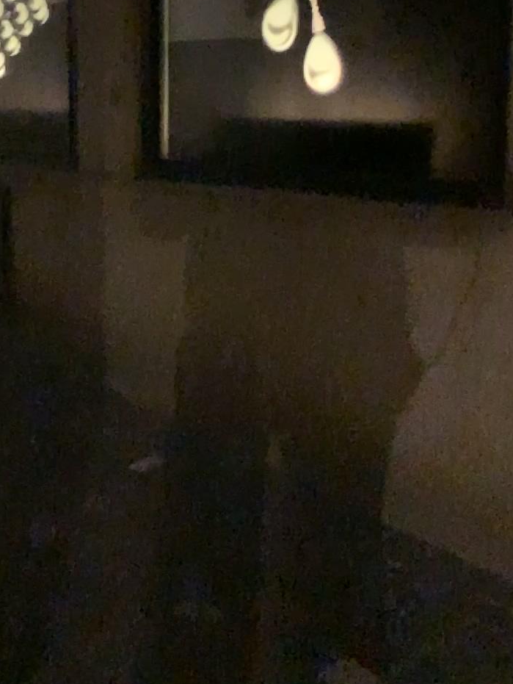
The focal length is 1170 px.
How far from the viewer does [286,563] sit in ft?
8.84

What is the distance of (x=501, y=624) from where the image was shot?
256 cm

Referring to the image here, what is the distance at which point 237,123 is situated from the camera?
10.2 ft

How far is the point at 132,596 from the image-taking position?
2523 mm

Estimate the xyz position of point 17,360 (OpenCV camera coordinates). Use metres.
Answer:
(-0.76, 0.06, 3.73)

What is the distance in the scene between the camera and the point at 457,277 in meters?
2.66

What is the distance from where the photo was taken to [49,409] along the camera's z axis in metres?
3.39

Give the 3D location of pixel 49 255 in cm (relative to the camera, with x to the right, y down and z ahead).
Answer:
(-64, -27, 361)

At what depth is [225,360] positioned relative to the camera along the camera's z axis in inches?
125

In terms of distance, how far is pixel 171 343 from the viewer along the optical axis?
10.8ft

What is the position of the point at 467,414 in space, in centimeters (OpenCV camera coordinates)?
(48, 16, 270)

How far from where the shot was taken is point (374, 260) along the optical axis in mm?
2805
